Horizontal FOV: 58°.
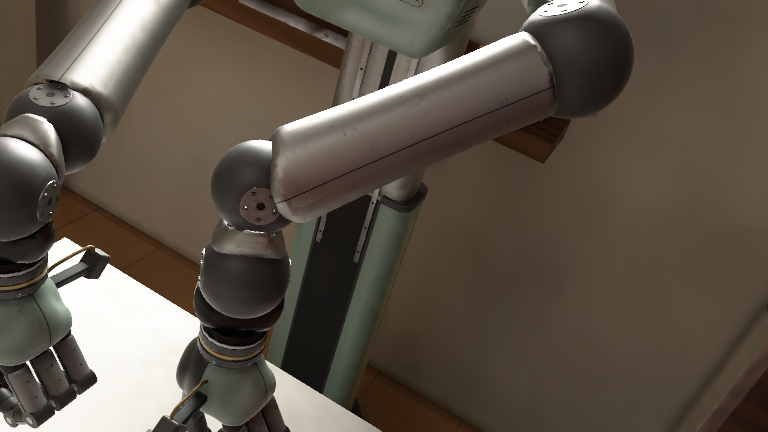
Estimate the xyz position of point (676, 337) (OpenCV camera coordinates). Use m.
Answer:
(0.727, 0.302, 1.715)

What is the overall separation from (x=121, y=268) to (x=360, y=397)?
0.913 meters

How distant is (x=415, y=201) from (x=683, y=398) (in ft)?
3.216

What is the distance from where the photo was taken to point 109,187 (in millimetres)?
2474

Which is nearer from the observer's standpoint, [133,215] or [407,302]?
[407,302]

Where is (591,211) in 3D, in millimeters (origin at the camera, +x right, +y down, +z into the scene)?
(506, -11, 1683)

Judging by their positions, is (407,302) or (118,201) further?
(118,201)

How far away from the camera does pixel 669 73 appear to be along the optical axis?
1478 mm

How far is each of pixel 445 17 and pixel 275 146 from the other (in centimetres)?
47.3

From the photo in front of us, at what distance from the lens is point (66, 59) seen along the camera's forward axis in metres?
0.573

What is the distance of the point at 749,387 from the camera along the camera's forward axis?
69.6cm

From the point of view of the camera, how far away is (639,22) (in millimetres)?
1464

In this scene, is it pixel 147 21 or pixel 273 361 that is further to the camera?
pixel 273 361

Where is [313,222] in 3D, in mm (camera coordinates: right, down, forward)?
(-144, 13, 1407)

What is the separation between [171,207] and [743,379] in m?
1.990

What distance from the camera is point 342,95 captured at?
1259 mm

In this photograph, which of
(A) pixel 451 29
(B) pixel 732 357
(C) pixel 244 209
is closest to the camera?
(C) pixel 244 209

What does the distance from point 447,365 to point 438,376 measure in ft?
0.194

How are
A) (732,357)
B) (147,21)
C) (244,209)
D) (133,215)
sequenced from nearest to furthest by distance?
(244,209)
(147,21)
(732,357)
(133,215)

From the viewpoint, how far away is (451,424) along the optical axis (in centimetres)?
212.2

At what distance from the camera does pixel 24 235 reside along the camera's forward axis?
509 mm

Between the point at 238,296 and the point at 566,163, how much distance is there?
126.4 cm

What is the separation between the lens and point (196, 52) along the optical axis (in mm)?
2043
